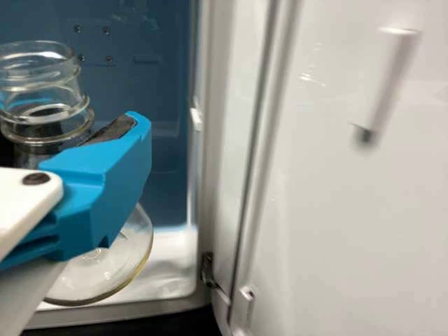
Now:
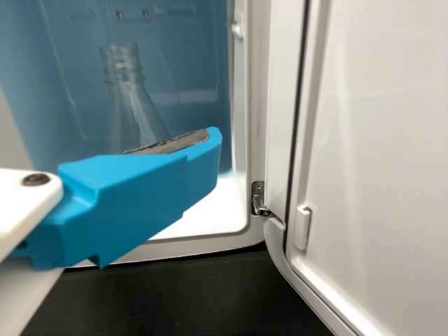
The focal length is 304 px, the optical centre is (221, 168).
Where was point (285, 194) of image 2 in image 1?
[231, 270]
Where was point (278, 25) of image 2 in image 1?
[230, 126]
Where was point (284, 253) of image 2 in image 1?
[228, 325]
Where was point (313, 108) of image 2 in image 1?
[257, 206]
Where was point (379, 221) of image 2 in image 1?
[309, 323]
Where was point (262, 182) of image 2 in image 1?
[211, 254]
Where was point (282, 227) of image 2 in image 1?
[227, 300]
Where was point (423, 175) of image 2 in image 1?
[345, 298]
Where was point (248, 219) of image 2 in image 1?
[196, 284]
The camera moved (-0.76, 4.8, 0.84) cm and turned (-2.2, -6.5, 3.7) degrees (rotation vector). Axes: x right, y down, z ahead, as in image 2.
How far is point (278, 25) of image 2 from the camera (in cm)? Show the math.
Match in image 1: (230, 126)
Lens distortion: small
Without the rotation = (230, 126) rotated by (2.2, 6.5, -3.7) degrees = (262, 112)
Shift in y = 112 - 25 = 87 px
Pixels from centre = 112 - 168 = -56 px
Depth = (focal length * move down - pixels from centre * move ahead) / shift = (304 * 4.8 - (-56) * 0.84) / 87 = (1459.2 - (-47.04)) / 87 = 1506.24 / 87 = 17.3 cm
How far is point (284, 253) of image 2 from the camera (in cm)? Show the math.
Match in image 1: (228, 325)
Lens distortion: small
Without the rotation = (228, 325) rotated by (2.2, 6.5, -3.7) degrees = (272, 310)
Shift in y = 310 - 253 = 57 px
Pixels from centre = 310 - 168 = 142 px
Depth = (focal length * move down - pixels from centre * move ahead) / shift = (304 * 4.8 - 142 * 0.84) / 57 = (1459.2 - 119.28) / 57 = 1339.92 / 57 = 23.5 cm
